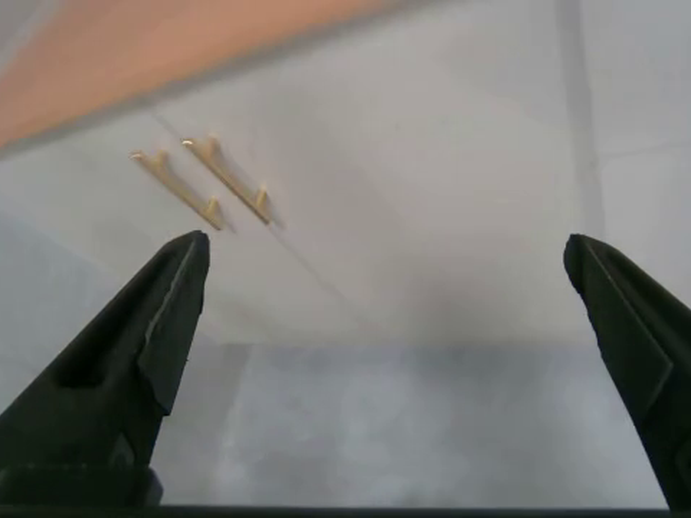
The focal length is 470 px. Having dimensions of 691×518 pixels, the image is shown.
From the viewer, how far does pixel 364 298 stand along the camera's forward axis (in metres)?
0.70

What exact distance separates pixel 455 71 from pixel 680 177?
215mm

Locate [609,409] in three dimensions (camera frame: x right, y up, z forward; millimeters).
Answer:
(463, -264, 812)

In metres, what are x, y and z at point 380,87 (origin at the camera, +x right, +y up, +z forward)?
(0.028, 0.139, 0.380)

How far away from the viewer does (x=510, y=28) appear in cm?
31.6

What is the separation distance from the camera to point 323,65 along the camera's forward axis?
37.4cm

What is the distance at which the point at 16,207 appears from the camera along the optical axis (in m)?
0.74

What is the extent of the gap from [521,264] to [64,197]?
619 mm

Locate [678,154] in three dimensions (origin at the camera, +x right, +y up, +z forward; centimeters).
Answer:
(26.7, 8.4, 36.9)

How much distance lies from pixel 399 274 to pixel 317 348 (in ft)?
1.22

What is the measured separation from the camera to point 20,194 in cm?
69.9

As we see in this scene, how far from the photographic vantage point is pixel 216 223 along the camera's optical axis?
61.5 centimetres

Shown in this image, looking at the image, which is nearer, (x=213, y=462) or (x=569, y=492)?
(x=569, y=492)

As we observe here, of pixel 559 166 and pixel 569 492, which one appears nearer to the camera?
pixel 559 166

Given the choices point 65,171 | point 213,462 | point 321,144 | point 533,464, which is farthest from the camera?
point 213,462

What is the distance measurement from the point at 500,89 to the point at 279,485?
961 millimetres

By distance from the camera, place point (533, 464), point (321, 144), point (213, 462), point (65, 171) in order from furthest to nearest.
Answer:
1. point (213, 462)
2. point (533, 464)
3. point (65, 171)
4. point (321, 144)

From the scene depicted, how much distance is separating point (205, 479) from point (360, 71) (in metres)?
1.01

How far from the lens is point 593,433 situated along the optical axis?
80.2cm

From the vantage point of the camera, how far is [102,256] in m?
0.81

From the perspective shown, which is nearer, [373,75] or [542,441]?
[373,75]

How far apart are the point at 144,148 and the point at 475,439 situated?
0.76m

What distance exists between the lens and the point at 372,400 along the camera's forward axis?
1.05m
